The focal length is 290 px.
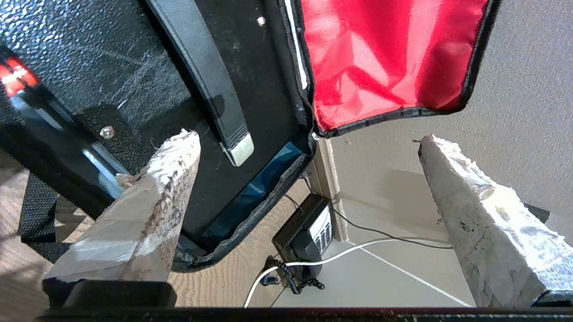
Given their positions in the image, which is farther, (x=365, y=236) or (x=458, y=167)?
(x=365, y=236)

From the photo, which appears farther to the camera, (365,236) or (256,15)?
(365,236)

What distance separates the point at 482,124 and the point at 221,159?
0.986 ft

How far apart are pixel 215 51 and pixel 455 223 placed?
182 millimetres

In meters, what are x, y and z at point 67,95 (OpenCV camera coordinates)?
(-0.120, -0.037, 0.155)

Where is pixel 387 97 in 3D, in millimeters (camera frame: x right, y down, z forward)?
(116, -78, 342)

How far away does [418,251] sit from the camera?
625 mm

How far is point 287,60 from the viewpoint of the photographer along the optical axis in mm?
285

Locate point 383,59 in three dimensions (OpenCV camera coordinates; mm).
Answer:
(101, -111, 306)

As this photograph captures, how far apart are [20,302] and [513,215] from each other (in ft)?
1.40

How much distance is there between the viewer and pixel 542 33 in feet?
0.81

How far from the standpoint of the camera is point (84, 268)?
61 mm

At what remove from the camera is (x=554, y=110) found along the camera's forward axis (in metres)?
0.28

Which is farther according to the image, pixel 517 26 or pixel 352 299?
pixel 352 299

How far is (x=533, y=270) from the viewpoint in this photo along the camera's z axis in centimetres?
6.5

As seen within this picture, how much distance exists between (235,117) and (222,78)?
37 millimetres

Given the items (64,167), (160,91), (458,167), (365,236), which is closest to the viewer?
(458,167)

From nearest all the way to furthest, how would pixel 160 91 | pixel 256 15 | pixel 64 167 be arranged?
pixel 64 167
pixel 160 91
pixel 256 15

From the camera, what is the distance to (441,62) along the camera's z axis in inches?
11.84

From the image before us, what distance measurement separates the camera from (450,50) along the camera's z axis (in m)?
0.29

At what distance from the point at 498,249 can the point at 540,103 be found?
298 millimetres

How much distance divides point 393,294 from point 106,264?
2.537ft

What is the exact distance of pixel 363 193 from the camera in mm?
606
